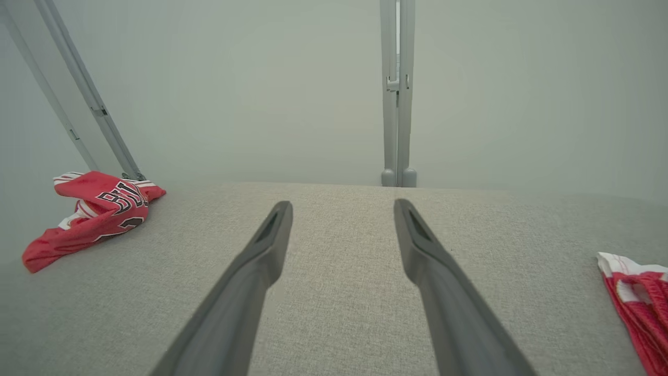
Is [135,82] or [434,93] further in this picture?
[135,82]

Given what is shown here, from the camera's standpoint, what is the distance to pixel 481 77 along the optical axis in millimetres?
574

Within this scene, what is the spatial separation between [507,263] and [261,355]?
0.842 feet

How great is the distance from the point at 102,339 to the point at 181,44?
2.349 feet

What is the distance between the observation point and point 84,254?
0.36 metres

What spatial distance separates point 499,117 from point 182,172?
0.97 meters

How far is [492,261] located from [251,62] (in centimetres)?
68.7

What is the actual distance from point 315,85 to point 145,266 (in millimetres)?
535

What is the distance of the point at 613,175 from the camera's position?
0.60m

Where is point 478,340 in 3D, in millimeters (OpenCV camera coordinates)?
(33, 34, 57)

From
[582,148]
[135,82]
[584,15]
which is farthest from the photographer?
[135,82]

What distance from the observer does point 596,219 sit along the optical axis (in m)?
0.31

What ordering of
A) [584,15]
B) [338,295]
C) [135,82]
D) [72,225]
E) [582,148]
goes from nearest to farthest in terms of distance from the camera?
[338,295], [72,225], [584,15], [582,148], [135,82]

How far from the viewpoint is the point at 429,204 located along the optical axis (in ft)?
1.23

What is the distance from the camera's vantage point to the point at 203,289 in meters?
0.28

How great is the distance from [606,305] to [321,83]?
0.64 m

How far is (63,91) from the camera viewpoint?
2.347 feet

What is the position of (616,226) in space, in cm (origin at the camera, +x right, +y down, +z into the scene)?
(34.4, 4.7, 29.6)

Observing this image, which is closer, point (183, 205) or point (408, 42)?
point (183, 205)

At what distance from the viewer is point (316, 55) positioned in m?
0.63

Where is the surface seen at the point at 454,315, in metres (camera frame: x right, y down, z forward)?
(0.030, 0.032, 0.063)

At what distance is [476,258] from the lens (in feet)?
0.90

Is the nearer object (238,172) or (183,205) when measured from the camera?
(183,205)
